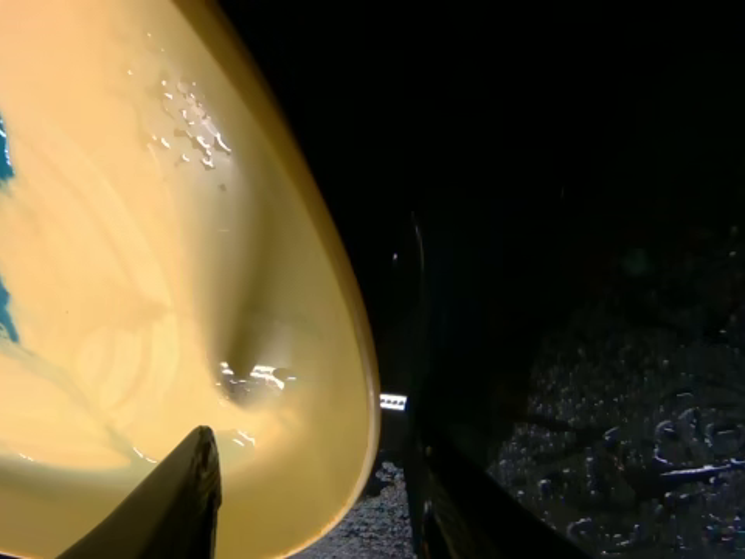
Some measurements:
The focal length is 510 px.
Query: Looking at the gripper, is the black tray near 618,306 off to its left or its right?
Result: right
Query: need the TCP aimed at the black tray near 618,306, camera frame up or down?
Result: up
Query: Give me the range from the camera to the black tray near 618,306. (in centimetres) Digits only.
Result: 7
